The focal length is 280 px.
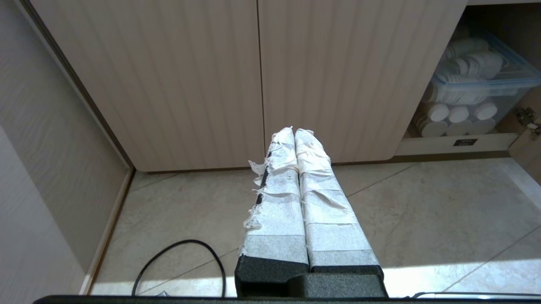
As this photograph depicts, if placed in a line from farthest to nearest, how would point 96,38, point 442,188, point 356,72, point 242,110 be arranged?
point 442,188 > point 242,110 > point 356,72 > point 96,38

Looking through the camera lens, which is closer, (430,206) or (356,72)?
(356,72)

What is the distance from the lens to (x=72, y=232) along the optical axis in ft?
2.247

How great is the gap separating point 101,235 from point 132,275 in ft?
0.504

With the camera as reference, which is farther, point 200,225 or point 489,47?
point 489,47

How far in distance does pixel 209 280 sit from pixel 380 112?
0.654m

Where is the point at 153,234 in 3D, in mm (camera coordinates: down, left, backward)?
(234, 355, -826)

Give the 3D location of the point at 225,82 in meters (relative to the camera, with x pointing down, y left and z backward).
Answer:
(-0.178, 0.111, -0.665)

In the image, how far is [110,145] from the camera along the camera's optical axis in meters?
0.847

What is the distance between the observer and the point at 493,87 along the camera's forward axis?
0.777 m

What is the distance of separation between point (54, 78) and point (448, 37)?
90.4cm

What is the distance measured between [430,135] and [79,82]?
1.063m

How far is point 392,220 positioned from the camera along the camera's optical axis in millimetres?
839

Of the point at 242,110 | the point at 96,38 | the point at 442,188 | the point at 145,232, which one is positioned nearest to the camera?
the point at 96,38

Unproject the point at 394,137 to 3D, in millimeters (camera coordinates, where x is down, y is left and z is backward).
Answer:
(-57, -381, -852)

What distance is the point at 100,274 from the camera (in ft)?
2.468

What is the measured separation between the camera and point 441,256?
763 millimetres

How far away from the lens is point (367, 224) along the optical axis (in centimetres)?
82.8

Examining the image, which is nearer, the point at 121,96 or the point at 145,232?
the point at 121,96

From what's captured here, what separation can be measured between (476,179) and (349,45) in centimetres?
69.4

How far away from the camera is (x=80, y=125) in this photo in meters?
0.725

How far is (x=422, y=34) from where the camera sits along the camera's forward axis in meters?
0.601

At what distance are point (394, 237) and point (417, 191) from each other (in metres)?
0.202
